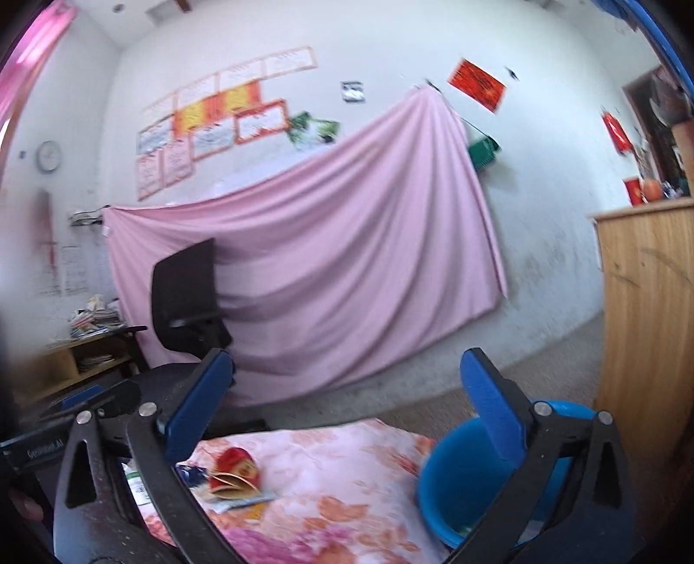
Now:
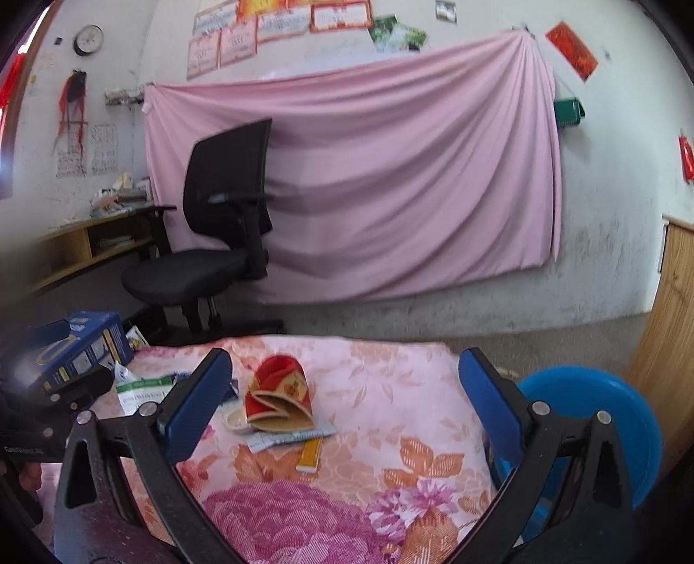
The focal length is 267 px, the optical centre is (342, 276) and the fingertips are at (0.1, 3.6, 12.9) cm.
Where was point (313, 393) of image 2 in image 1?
[263, 472]
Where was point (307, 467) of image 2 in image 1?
[254, 520]
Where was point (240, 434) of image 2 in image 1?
[209, 503]
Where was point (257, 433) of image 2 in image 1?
[220, 501]
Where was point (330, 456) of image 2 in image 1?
[270, 512]
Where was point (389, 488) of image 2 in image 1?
[307, 529]
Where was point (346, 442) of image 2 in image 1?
[282, 503]
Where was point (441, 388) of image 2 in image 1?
[359, 457]
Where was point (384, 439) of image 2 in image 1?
[309, 498]
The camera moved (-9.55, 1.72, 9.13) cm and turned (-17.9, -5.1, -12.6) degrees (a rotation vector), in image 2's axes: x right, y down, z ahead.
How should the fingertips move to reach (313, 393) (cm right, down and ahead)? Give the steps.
Match in image 1: (263, 472)
Lens distortion: too large to triangulate
Depth by eye ≈ 27.1 cm
Right of the camera ≈ -3.2 cm
Down from the camera ≈ 12.8 cm
From the fingertips = (right, down, depth) − fingertips = (-3.2, 12.8, 27.1) − (0.1, 3.6, 12.9) = (-3.3, 9.2, 14.2) cm
Between the fingers? no
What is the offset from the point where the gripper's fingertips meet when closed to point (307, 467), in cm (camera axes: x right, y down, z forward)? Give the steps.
Match in image 1: (254, 520)
Lens distortion: too large to triangulate
Depth by eye ≈ 16.6 cm
Right of the camera ≈ -2.7 cm
Down from the camera ≈ 14.7 cm
From the fingertips = (right, down, depth) − fingertips = (-2.7, 14.7, 16.6) − (0.1, 3.6, 12.9) = (-2.8, 11.1, 3.7) cm
Between the fingers? no
